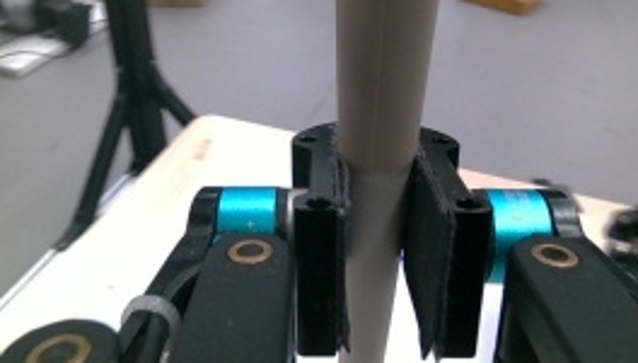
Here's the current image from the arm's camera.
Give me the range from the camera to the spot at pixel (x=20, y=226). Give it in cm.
about 134.7 centimetres
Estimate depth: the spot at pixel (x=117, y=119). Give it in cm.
about 134.2 centimetres
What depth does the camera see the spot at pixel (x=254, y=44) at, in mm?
about 2234 millimetres
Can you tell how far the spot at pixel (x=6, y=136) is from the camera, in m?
about 1.631 metres
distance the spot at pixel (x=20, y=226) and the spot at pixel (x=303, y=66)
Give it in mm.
about 1182 millimetres
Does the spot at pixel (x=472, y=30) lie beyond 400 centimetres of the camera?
no
